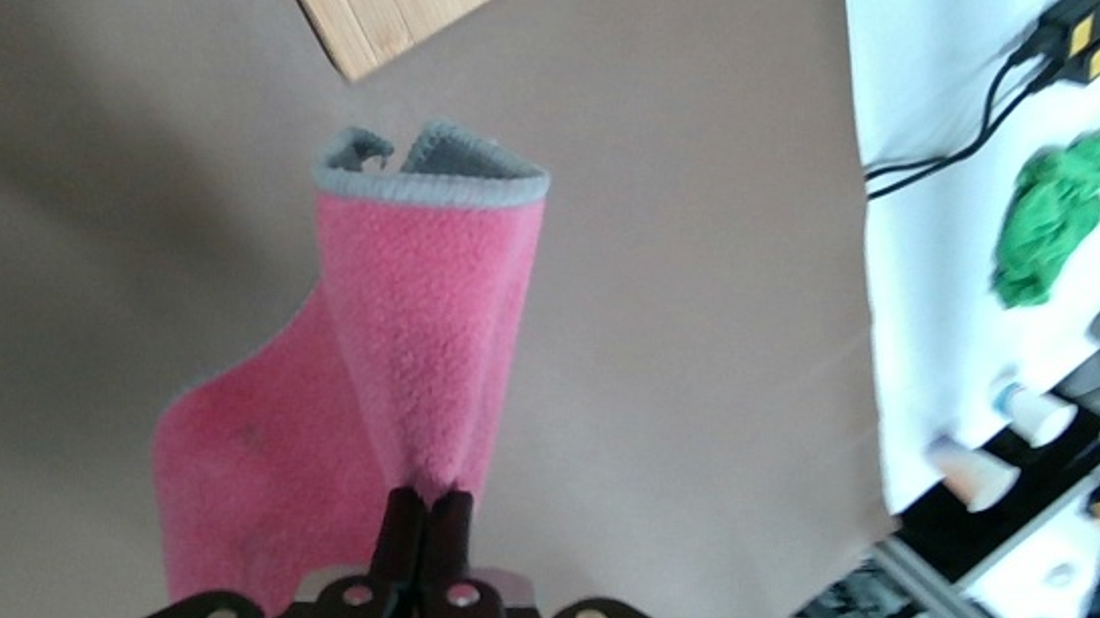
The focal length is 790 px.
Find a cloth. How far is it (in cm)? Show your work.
Position in the image: (1052, 215)
Edges: (1024, 305), (1076, 142)
Size in the image = √((1076 − 1024)² + (305 − 142)²) = 171 px
Actual size ≈ 19.1 cm
Depth = focal length × actual size / size in the image = 790 × 19.1 / 171 = 88.2 cm
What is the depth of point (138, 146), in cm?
39.4
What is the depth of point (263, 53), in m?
0.400
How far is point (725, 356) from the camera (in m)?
0.721
